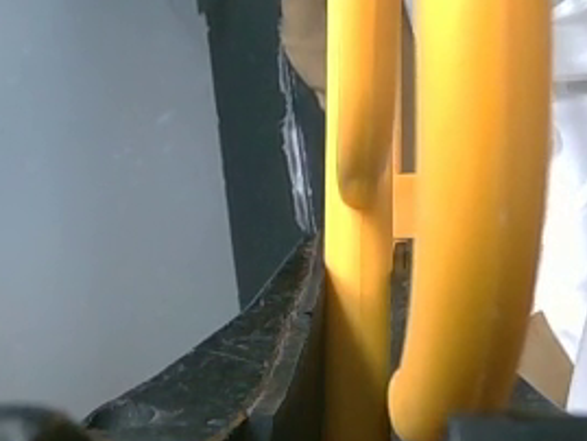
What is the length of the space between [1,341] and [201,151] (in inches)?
8.48

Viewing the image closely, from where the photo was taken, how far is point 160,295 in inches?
20.80

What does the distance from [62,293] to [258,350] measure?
1.692 feet

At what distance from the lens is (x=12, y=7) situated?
0.681 meters

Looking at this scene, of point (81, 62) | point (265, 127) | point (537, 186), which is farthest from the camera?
point (81, 62)

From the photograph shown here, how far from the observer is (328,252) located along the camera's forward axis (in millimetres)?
120

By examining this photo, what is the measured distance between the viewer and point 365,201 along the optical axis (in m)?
0.117

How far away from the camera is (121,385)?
53.9cm

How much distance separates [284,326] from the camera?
0.103 m

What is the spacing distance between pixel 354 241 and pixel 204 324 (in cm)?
39.3

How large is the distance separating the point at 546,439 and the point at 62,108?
2.021 feet

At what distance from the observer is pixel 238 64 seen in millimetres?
514

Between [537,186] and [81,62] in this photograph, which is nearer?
[537,186]

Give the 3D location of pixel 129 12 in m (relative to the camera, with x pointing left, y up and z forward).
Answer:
(0.110, 0.142, 0.588)

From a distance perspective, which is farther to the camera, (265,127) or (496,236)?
(265,127)

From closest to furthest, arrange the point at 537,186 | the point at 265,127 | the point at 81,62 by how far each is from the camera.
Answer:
the point at 537,186, the point at 265,127, the point at 81,62

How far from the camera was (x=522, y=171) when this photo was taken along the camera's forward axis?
55 mm

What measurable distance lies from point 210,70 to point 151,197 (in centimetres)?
8.7

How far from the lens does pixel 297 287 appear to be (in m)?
0.118

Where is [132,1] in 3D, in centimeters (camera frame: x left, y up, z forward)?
(10.9, 15.0, 58.9)

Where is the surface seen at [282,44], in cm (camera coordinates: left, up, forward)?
(0.6, 10.1, 49.2)
